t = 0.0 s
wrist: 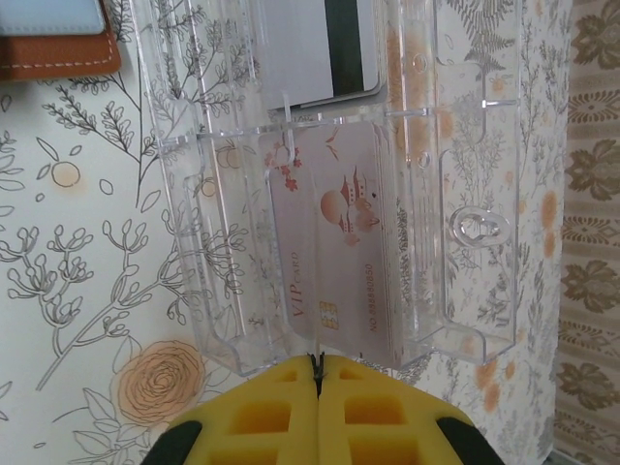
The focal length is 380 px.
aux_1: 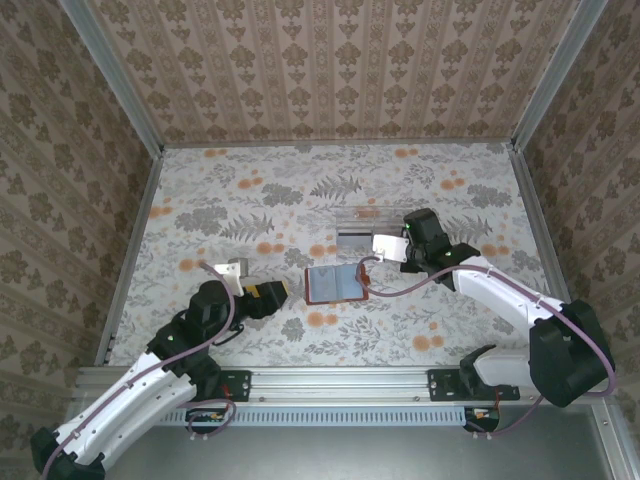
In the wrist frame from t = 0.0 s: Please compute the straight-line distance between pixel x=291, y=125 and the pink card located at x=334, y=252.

About 4.9 cm.

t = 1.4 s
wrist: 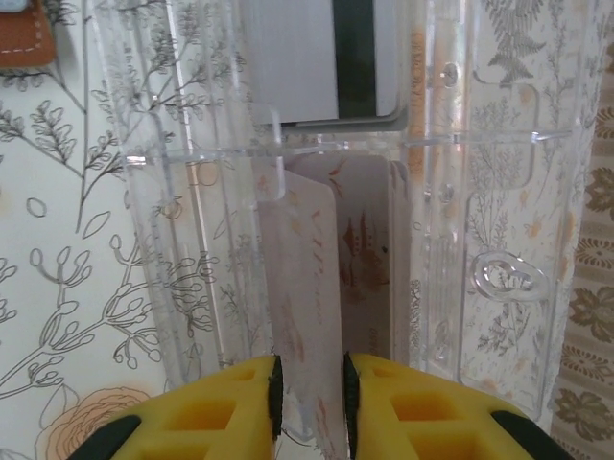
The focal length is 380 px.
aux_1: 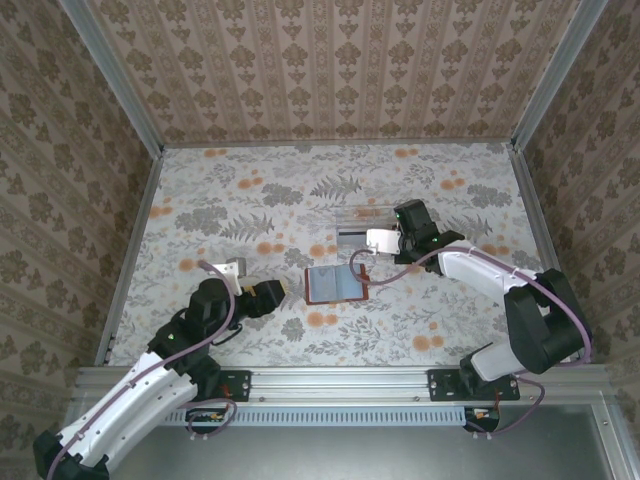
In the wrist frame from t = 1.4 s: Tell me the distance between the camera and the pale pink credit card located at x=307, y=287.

The pale pink credit card located at x=307, y=287 sits about 10.5 cm away.

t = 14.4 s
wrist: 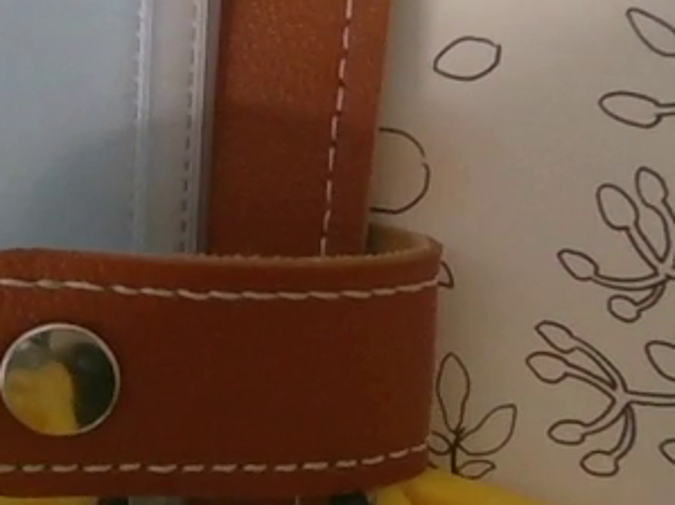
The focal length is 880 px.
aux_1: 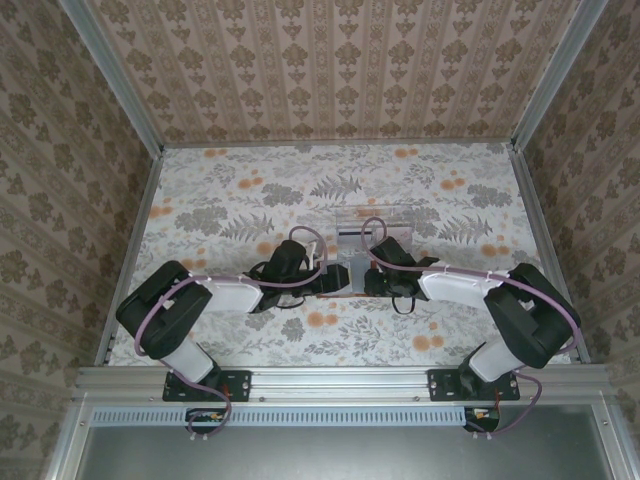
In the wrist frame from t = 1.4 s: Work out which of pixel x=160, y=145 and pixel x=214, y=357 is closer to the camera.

Pixel x=160, y=145 sits closer.

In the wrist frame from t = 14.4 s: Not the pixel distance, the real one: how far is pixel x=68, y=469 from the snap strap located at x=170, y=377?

It's about 1.1 cm.

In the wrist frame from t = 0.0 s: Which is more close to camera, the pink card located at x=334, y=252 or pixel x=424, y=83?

Pretty sure it's the pink card located at x=334, y=252.

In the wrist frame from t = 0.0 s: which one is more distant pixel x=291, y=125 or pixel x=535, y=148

Pixel x=535, y=148 is further.

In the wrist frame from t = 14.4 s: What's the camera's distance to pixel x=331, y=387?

I'd estimate 7.3 cm.

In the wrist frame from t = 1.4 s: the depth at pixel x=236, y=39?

I'd estimate 14.1 cm.

